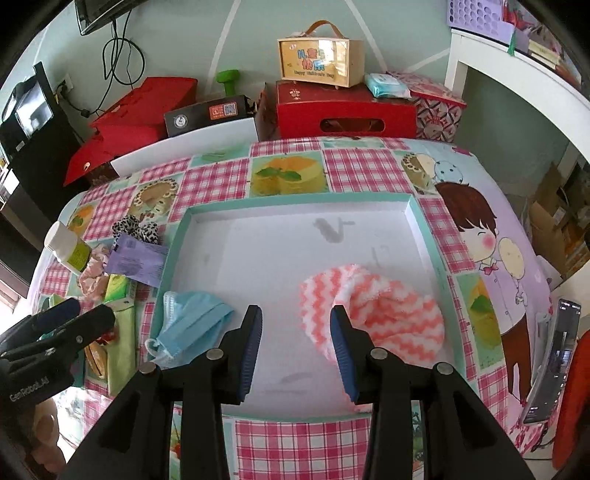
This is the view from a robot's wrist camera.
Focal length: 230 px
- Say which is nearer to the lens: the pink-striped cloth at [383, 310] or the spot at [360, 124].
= pink-striped cloth at [383, 310]
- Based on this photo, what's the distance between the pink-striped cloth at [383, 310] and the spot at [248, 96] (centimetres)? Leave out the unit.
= 69.5
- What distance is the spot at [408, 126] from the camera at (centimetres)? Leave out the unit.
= 41.3
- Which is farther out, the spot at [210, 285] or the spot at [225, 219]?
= spot at [225, 219]
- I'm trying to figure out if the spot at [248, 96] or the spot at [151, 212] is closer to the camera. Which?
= spot at [151, 212]
